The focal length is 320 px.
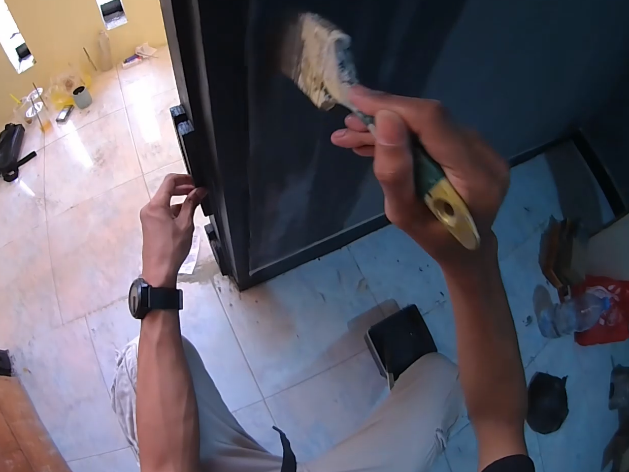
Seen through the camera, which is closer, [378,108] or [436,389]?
[378,108]

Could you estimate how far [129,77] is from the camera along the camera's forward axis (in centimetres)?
110.7

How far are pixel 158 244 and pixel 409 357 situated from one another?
746 mm

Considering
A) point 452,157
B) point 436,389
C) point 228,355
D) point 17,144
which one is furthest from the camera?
point 17,144

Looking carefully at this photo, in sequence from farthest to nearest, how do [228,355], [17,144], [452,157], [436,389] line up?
[17,144], [228,355], [436,389], [452,157]

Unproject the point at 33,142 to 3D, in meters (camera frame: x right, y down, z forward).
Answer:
(-1.154, -0.429, 0.883)

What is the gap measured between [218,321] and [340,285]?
0.343m

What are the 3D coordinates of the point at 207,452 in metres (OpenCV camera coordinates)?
(-0.132, 0.290, 0.328)

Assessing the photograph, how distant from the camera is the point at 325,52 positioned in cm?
16.3

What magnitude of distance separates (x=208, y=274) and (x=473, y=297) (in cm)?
72.6

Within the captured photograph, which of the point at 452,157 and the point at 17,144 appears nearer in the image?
the point at 452,157

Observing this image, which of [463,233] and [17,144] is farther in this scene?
[17,144]

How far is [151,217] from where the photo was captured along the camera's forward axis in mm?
349

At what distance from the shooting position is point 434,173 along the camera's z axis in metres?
0.148

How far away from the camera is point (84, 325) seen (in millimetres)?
679

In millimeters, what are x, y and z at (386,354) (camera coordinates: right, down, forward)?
(200, 309, 777)

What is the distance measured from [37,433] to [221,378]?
1.885ft

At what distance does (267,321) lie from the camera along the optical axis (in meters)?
0.788

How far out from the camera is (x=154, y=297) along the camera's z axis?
0.313 metres

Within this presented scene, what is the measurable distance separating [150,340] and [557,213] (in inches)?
64.54

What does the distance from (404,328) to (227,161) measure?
2.210ft

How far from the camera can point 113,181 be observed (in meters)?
0.890

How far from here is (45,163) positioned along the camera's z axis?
2.887 ft
